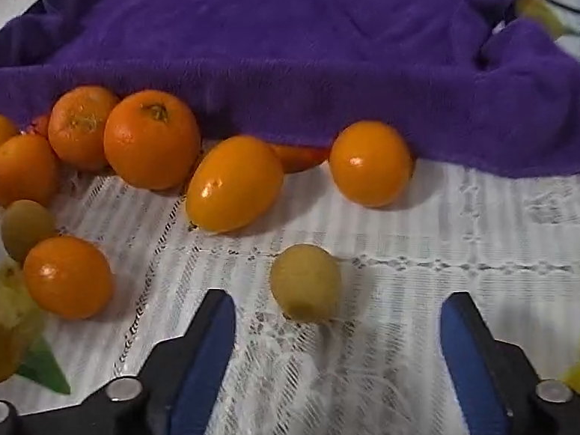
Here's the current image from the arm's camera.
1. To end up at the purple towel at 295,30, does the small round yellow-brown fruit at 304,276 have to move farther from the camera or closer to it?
farther
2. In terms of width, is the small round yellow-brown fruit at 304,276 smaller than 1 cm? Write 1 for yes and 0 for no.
0
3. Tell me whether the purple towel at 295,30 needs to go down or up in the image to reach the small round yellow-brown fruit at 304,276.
down
